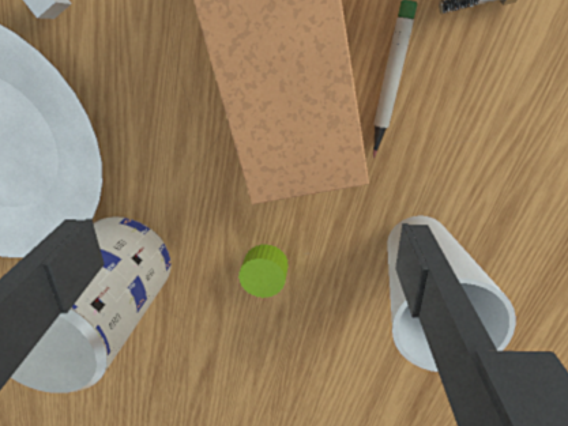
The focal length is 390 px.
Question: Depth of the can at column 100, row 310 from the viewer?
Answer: ~237 mm.

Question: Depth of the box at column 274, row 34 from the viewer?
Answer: ~187 mm.

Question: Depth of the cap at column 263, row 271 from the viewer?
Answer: ~300 mm.

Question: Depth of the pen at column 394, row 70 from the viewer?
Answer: ~241 mm.

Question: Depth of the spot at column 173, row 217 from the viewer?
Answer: ~314 mm.

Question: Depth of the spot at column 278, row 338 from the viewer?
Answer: ~355 mm.

